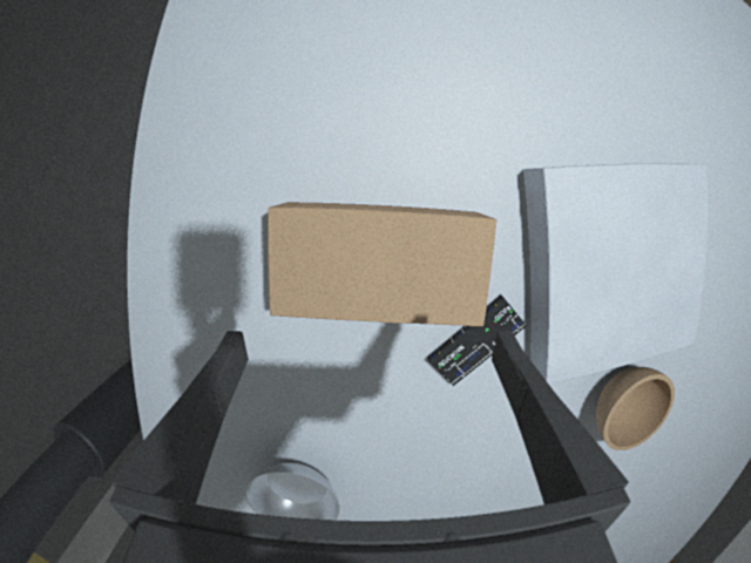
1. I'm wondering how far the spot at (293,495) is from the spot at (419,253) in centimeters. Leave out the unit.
29.1
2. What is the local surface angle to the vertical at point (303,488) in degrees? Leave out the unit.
90
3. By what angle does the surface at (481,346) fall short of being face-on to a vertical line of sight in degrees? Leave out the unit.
0
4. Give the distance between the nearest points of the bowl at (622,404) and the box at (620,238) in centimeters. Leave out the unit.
1.4
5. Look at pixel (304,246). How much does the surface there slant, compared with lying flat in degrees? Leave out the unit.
0
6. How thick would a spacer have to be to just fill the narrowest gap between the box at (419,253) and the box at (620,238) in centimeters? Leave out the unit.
4.1
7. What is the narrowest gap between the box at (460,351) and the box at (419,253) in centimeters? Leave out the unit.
1.4
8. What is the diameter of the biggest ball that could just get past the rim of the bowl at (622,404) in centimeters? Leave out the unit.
7.7
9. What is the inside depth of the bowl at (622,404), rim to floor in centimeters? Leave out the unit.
4.3
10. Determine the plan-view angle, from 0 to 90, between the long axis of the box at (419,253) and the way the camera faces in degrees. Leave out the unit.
89
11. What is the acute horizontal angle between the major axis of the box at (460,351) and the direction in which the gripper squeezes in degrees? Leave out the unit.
44
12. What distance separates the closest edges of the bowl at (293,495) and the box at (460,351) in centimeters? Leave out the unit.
14.8
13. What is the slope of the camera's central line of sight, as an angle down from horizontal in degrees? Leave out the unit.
74
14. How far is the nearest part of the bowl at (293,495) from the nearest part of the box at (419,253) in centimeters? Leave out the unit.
15.9
